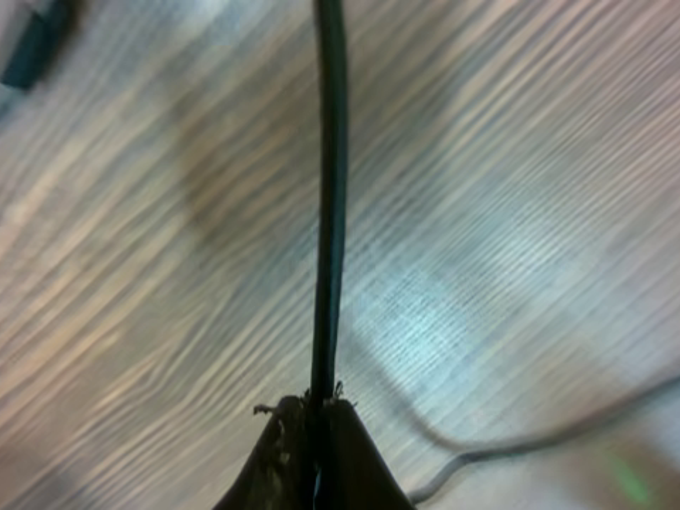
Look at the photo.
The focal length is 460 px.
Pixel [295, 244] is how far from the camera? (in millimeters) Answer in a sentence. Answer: I'd say 165 millimetres.
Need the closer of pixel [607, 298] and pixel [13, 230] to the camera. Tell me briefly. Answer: Pixel [13, 230], it seems.
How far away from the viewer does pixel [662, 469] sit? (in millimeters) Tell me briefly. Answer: Maybe 243 millimetres.
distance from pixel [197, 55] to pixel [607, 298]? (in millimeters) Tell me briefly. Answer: Just about 178 millimetres.
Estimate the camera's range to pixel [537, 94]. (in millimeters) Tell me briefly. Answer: 151 millimetres or so.
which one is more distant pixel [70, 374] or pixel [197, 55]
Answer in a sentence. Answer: It would be pixel [70, 374].
